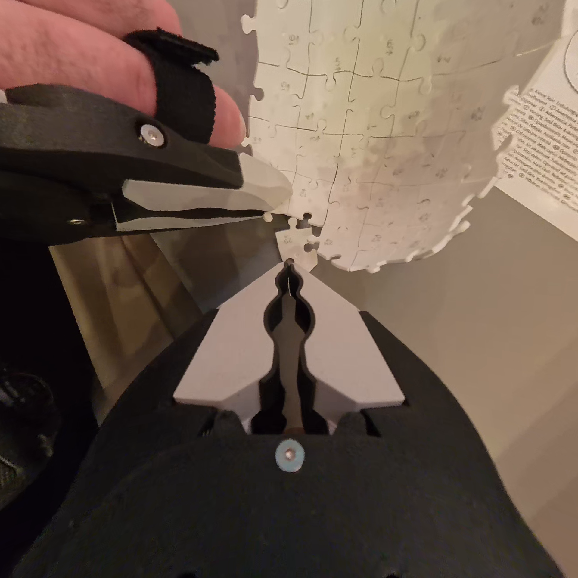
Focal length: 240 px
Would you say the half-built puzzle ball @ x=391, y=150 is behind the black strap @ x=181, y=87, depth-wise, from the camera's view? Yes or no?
yes
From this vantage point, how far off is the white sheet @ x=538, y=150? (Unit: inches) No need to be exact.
6 in
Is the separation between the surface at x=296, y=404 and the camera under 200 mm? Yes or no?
yes
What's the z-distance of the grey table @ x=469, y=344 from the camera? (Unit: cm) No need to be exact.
14 cm
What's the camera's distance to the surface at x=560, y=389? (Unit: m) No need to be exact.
0.14 m
